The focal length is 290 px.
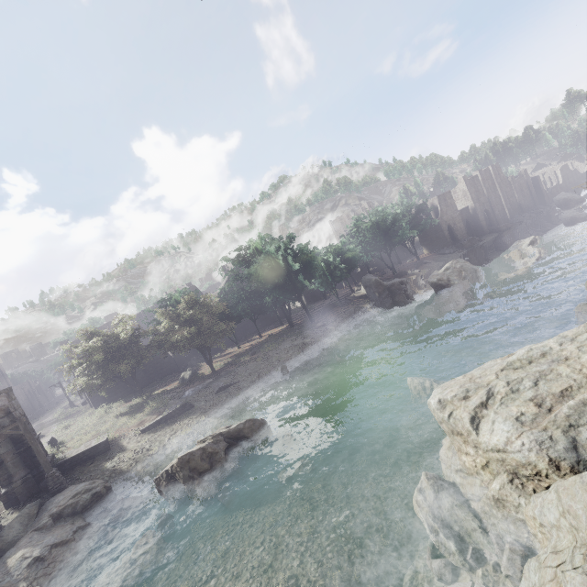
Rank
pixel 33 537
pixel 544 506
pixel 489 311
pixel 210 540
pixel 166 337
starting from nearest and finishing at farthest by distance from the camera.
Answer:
1. pixel 544 506
2. pixel 210 540
3. pixel 33 537
4. pixel 489 311
5. pixel 166 337

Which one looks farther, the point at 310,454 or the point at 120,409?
the point at 120,409

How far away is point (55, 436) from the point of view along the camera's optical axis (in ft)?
98.4

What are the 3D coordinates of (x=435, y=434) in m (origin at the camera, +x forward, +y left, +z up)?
(12.66, -6.11, -6.07)

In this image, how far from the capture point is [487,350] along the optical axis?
1817 cm

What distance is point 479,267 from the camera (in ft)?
115

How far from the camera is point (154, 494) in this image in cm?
1577

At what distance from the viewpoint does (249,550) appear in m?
10.2

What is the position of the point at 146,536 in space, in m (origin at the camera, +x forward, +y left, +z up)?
(12.38, 6.21, -10.23)

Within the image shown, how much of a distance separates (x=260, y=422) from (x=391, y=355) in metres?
11.6

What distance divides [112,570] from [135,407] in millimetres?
17636

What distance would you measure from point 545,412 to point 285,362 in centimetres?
2123

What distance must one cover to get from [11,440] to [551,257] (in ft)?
160

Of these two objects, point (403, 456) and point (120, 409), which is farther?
point (120, 409)

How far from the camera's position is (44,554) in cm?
1196

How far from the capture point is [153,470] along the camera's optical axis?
58.3ft

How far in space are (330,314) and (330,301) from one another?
9.96m

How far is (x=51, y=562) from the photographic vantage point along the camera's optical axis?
1180 centimetres

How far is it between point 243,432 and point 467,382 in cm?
1125

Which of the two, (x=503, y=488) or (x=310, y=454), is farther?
(x=310, y=454)

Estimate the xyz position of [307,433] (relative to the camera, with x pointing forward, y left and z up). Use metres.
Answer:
(16.48, -0.80, -7.86)

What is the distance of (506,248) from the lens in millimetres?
45844

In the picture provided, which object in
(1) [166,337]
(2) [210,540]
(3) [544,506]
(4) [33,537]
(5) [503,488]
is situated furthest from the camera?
(1) [166,337]
